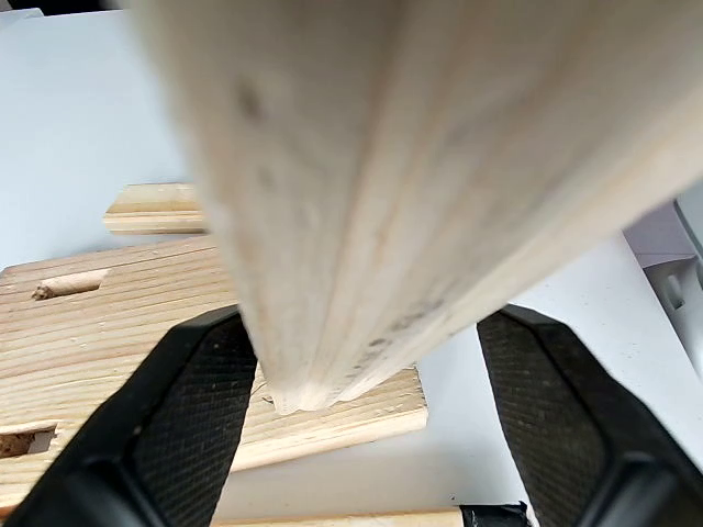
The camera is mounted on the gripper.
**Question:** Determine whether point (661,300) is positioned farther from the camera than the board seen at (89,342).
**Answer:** Yes

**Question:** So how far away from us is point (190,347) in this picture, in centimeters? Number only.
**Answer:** 6.4

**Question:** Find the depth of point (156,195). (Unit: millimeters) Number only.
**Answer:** 228

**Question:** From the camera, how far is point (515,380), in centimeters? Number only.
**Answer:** 7.4

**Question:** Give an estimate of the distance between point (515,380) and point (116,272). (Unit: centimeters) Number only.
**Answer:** 21.0

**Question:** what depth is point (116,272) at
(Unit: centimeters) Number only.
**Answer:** 19.0

